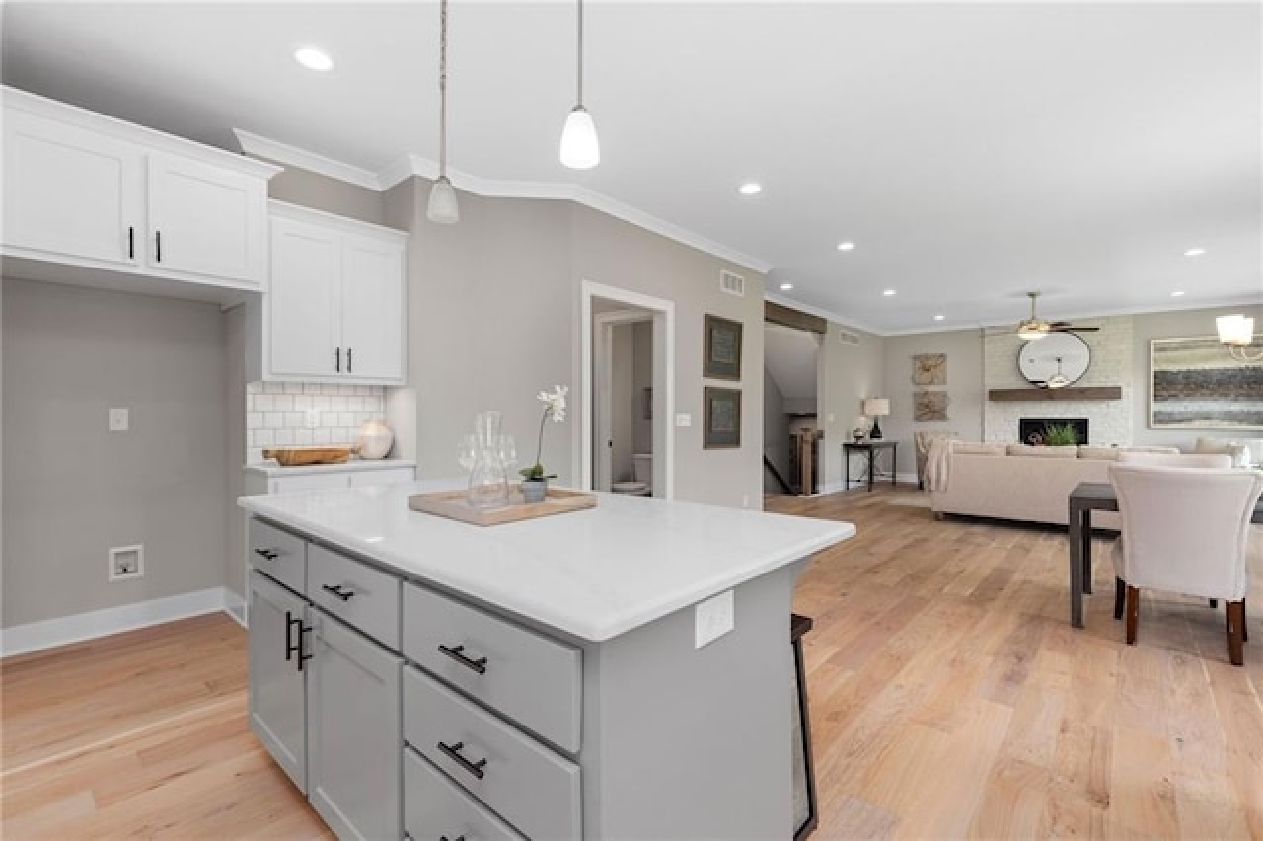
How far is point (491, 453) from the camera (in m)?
1.708
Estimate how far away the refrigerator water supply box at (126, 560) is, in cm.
315.4
